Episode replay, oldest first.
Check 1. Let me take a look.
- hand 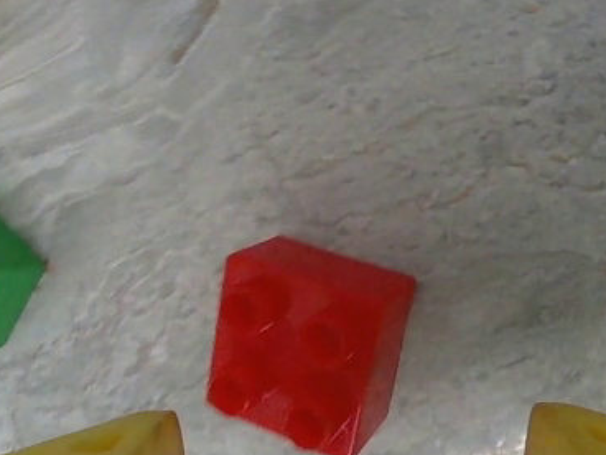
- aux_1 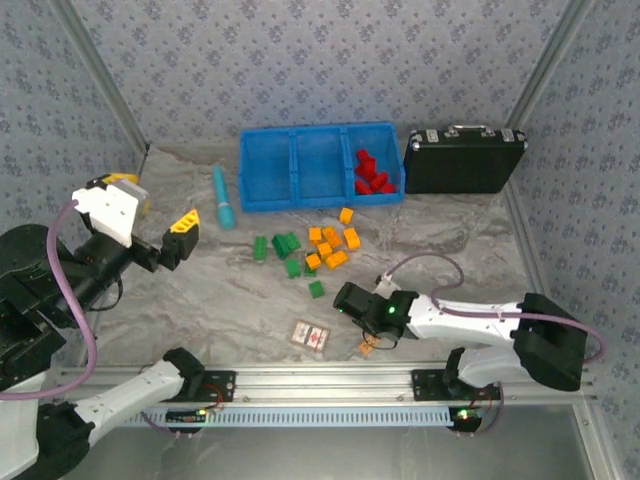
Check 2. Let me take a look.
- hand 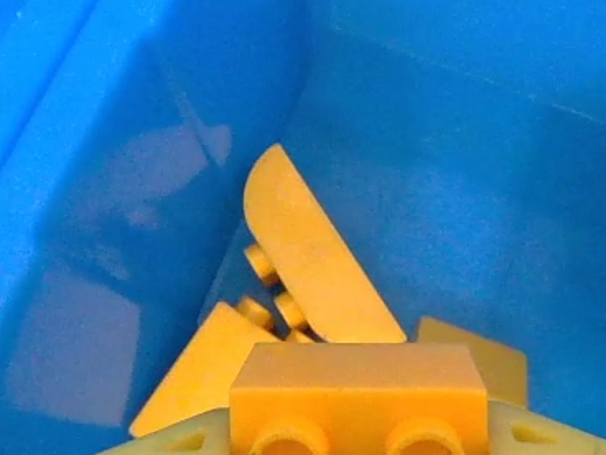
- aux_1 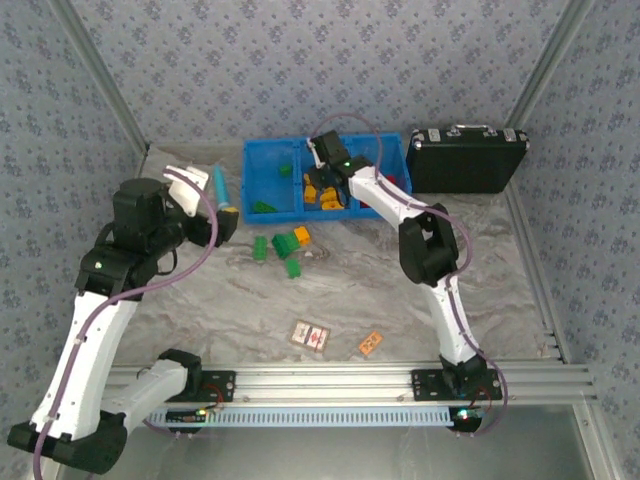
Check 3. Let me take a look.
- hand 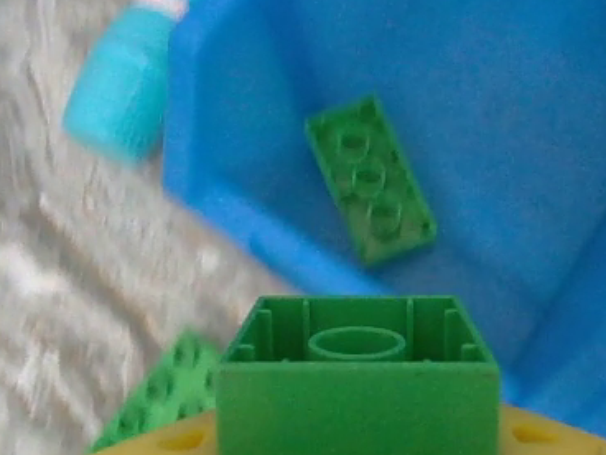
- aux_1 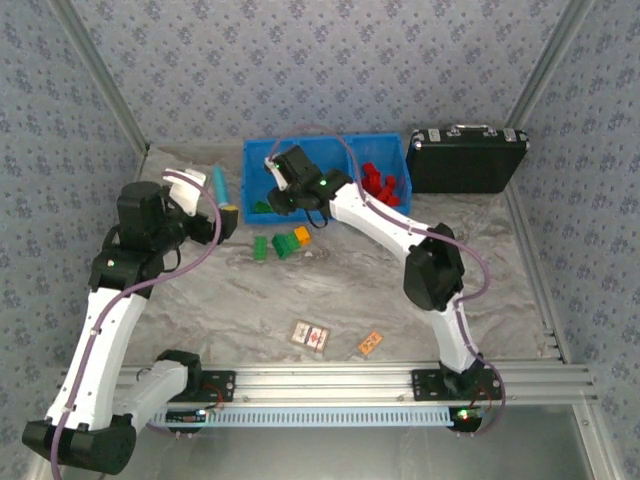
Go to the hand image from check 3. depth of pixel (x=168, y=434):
8.5 centimeters
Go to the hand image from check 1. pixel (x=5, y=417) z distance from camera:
18.6 centimeters
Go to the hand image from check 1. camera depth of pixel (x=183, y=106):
14.1 centimeters
